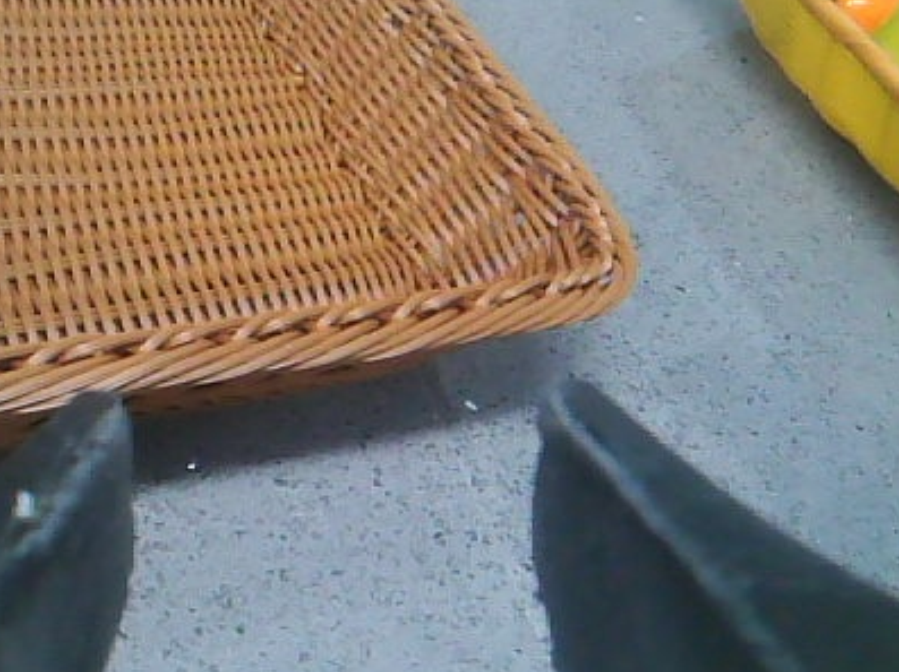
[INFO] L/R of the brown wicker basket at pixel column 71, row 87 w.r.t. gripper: Left.
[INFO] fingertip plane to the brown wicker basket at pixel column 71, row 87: 29.5 cm.
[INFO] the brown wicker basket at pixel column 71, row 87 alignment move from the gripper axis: Left by 8.9 cm; down by 3.1 cm.
